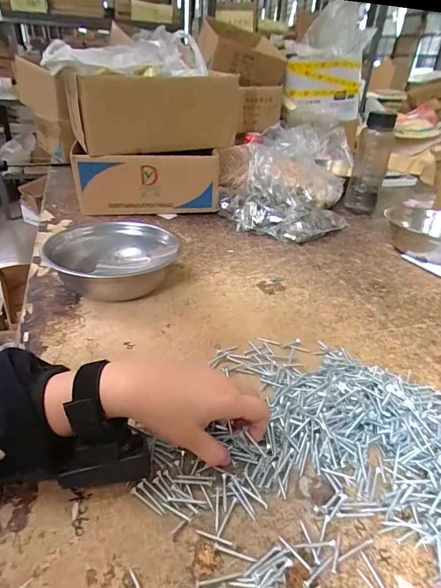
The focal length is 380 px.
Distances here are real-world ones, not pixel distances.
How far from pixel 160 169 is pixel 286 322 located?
47.2cm

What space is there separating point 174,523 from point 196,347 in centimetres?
21.9

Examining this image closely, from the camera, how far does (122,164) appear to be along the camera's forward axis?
805 millimetres

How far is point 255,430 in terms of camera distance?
356 millimetres

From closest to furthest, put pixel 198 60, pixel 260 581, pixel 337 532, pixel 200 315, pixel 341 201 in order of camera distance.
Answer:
pixel 260 581 < pixel 337 532 < pixel 200 315 < pixel 198 60 < pixel 341 201

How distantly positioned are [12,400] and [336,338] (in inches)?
15.94

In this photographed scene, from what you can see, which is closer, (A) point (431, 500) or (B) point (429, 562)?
(B) point (429, 562)

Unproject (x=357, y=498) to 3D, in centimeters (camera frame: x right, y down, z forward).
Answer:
(12.0, 17.9, 33.1)

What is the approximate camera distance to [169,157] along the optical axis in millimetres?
817

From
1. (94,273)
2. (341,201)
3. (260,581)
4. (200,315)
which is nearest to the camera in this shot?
(260,581)

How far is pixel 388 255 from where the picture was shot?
79.2 centimetres

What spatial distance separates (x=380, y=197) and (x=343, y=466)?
116.1 cm

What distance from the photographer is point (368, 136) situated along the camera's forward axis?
93.8 cm

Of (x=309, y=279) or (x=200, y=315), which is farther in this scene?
(x=309, y=279)

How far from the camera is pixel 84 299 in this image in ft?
1.798

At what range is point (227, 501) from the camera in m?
0.319

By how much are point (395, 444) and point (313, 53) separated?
5.220 ft

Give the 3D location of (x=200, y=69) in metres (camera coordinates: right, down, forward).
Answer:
(-0.049, -0.550, 0.927)

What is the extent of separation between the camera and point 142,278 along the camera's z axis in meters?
0.522

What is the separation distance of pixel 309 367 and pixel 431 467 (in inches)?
6.26

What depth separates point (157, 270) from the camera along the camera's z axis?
1.754 feet

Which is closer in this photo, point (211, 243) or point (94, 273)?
point (94, 273)

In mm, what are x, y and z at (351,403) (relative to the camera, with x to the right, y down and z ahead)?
(132, 110, 381)
